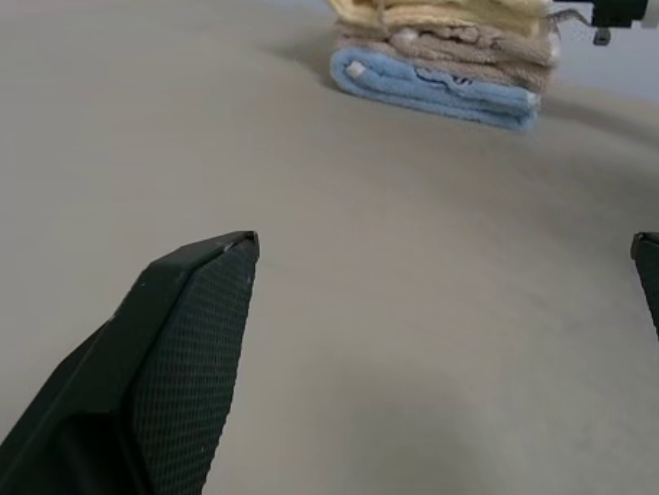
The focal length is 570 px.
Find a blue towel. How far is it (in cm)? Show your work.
Location: (428, 93)
Endpoints: (331, 64), (536, 115)
Apparent size = sqrt((536 - 331)**2 + (115 - 64)**2) = 211 px
Real size ~ 14.8 cm
Distance from the camera = focal length * real size / apparent size = 570 * 14.8 / 211 = 40.0 cm
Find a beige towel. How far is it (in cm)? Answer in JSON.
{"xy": [460, 44], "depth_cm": 38.3}
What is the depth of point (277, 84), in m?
0.386
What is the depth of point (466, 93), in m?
0.388
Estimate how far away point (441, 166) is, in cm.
31.6
